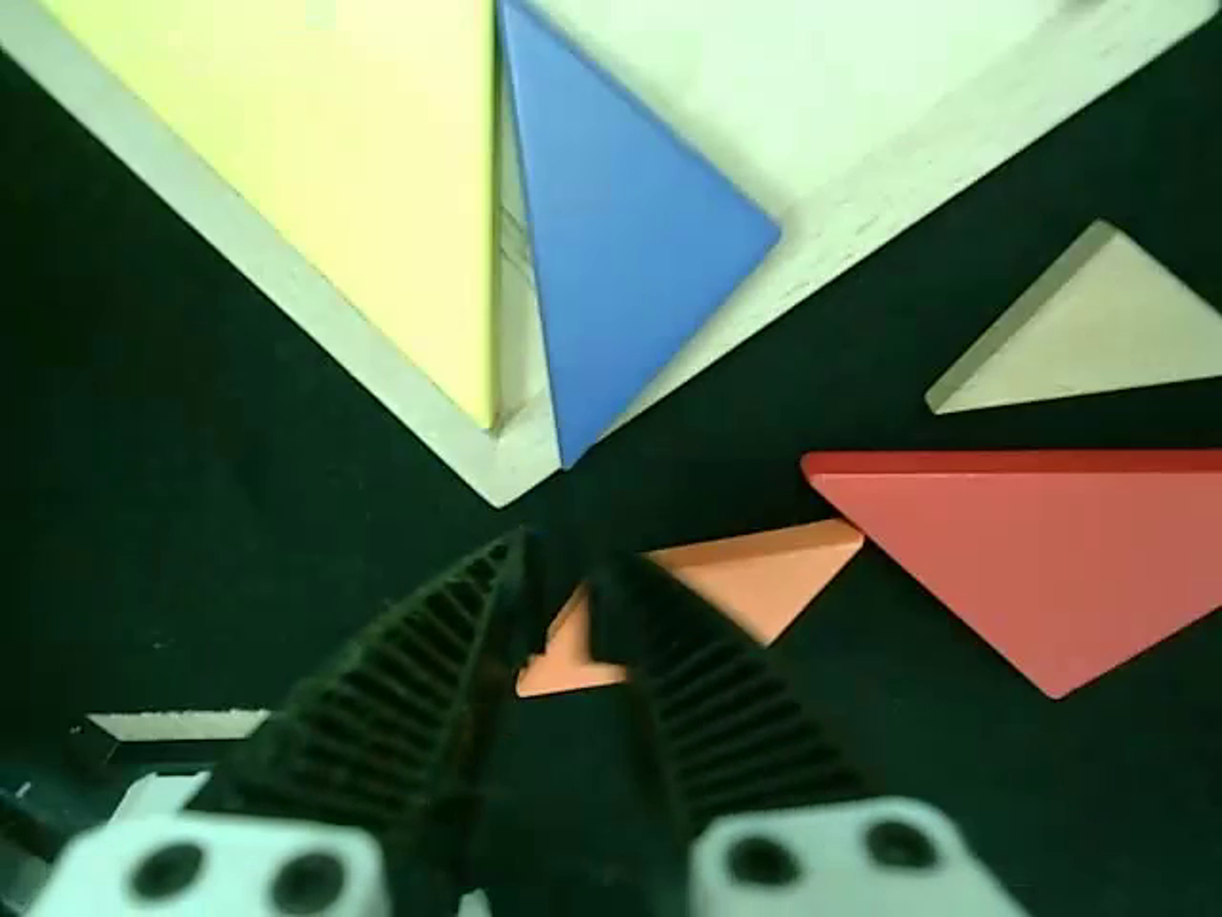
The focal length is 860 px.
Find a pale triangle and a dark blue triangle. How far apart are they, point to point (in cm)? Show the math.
Pale triangle: pixel (1100, 325), depth ≈ 12.9 cm
Dark blue triangle: pixel (611, 230), depth ≈ 12.5 cm
Offset in the image plane ≈ 7.4 cm
Depth offset = 12.9 − 12.5 = 0.4 cm
Distance = √(offset in the image plane² + depth offset²) = √(7.4² + 0.4²) = 7.4 cm
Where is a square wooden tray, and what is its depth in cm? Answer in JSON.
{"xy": [915, 163], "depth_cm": 12.3}
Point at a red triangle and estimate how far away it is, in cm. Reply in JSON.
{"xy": [1043, 545], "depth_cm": 14.7}
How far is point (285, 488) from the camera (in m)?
0.157
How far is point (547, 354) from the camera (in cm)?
13.5
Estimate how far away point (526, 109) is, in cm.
11.7
